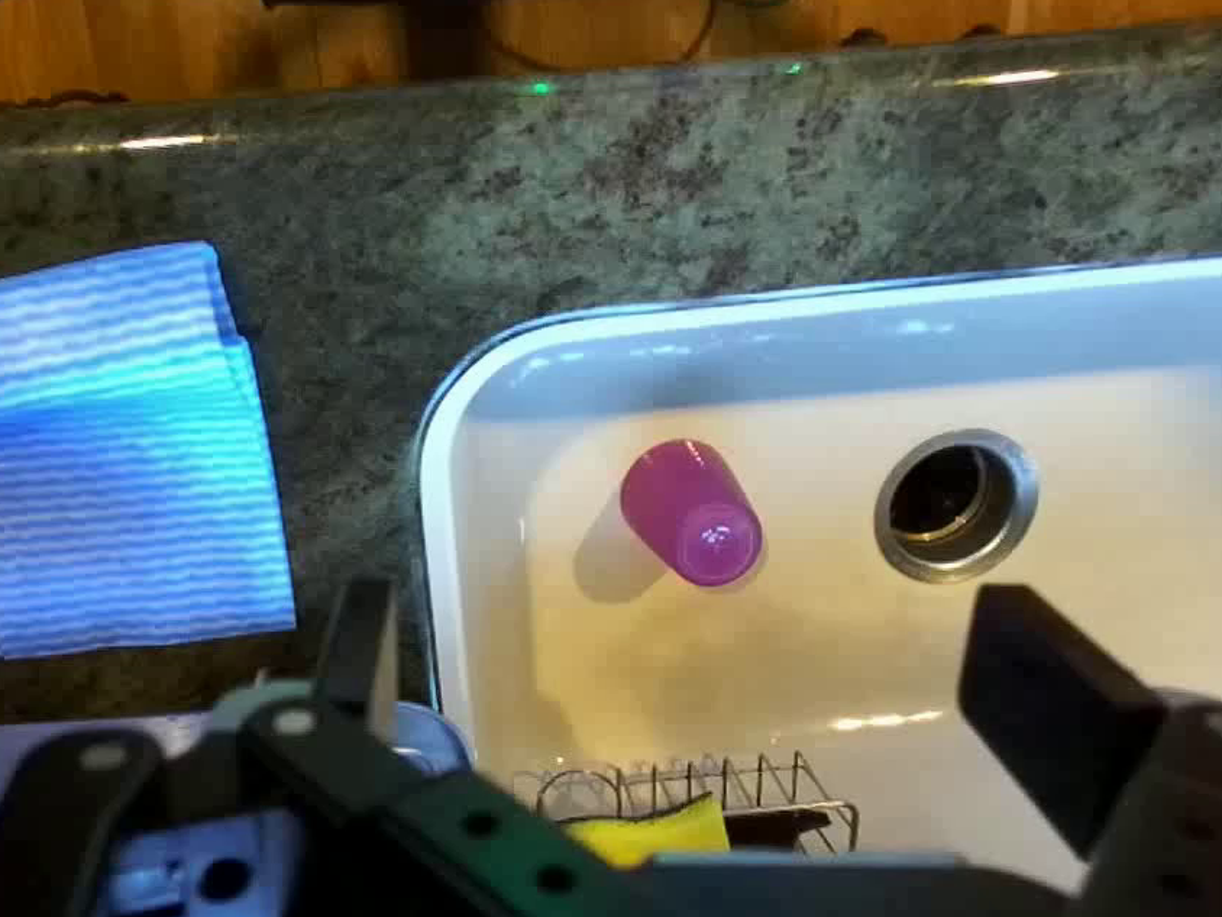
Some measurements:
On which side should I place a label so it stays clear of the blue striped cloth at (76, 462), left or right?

Right

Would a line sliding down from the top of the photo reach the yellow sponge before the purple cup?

No

